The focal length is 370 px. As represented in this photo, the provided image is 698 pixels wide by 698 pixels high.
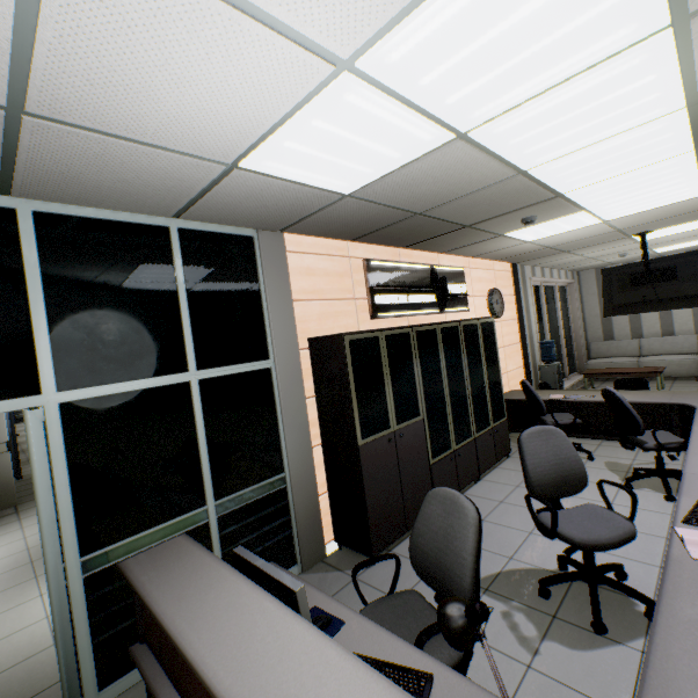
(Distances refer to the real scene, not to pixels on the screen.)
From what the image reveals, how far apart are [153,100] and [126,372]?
1.83m

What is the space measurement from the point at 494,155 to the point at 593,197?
78.7 inches

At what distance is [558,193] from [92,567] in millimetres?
4913

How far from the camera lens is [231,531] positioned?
3.16 m

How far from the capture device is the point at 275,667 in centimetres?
113

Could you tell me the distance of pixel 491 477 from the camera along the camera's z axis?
5191 mm

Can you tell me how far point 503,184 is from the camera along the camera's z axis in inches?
125

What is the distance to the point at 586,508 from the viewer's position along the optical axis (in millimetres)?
2951

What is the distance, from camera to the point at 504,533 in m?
3.79

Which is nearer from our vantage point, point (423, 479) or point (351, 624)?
point (351, 624)

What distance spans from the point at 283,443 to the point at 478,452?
9.41 ft

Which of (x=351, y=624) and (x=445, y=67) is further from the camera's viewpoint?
(x=351, y=624)

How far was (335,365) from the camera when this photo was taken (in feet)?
11.7

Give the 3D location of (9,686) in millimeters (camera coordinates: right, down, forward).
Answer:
(-2428, 2417, 2682)

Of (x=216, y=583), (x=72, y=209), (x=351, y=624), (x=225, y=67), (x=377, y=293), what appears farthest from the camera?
(x=377, y=293)

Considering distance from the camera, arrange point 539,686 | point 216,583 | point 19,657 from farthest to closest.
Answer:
point 19,657
point 539,686
point 216,583

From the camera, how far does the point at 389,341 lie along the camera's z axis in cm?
391

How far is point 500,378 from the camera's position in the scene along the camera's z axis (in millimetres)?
5749

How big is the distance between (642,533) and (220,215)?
4.74 meters

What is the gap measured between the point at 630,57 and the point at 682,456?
5404 mm

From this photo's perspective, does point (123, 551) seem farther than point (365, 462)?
No

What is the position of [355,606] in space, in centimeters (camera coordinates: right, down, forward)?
(5, 208, 304)

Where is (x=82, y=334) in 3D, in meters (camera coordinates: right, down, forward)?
(-1.81, -0.10, 2.51)
